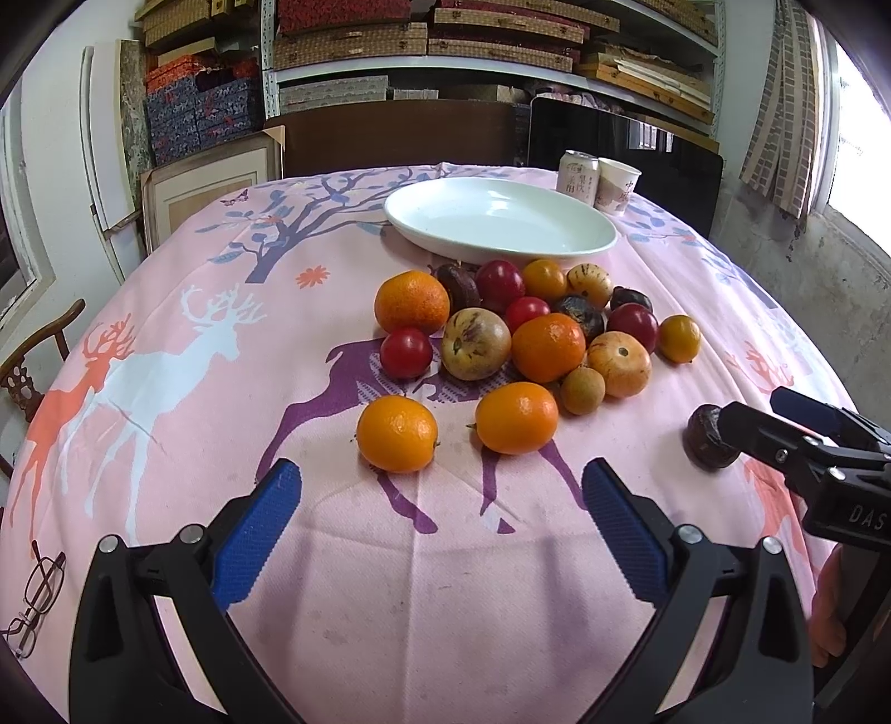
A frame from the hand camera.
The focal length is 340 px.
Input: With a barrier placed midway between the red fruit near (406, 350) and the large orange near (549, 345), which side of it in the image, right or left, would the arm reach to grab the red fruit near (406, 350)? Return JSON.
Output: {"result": "left"}
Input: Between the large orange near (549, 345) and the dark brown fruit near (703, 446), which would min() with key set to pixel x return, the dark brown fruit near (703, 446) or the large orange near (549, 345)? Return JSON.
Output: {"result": "the large orange"}
